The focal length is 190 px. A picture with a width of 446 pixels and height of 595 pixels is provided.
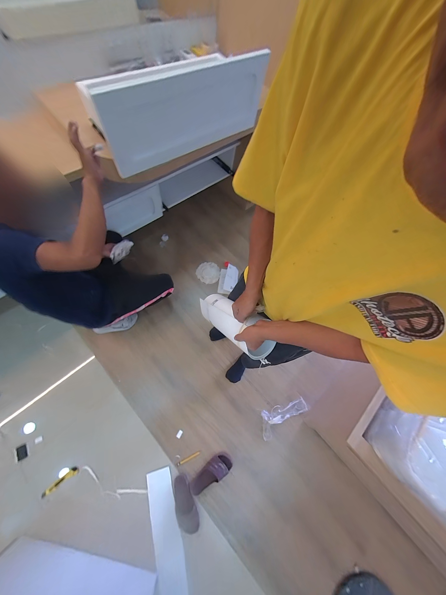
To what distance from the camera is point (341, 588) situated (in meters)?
0.930

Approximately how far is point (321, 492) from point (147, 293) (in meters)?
1.483

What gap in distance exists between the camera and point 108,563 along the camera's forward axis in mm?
817

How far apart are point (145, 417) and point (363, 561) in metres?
1.343

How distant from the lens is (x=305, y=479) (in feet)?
3.502

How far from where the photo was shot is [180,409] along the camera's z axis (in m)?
1.111

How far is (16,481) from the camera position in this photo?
884 mm

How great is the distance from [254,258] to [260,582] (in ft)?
4.952

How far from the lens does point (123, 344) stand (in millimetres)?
1169

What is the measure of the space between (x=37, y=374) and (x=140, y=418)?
25.93 inches

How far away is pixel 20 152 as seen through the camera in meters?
0.678

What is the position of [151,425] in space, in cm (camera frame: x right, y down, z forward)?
(-40.3, 71.6, 105.7)

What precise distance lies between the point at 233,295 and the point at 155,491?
1082mm

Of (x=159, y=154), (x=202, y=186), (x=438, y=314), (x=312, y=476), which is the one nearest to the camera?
(x=438, y=314)

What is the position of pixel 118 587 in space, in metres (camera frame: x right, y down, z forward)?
(-0.425, 1.177, 0.764)

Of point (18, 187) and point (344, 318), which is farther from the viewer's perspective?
point (18, 187)

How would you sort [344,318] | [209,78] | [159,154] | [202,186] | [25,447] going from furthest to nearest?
[202,186] > [25,447] > [159,154] > [209,78] > [344,318]

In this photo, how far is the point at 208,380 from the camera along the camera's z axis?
1.180 metres

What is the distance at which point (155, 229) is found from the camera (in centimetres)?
134.8

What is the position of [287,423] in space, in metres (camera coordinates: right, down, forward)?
(0.389, 0.763, 1.141)

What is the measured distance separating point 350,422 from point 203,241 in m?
1.562

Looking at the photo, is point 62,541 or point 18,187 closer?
point 18,187
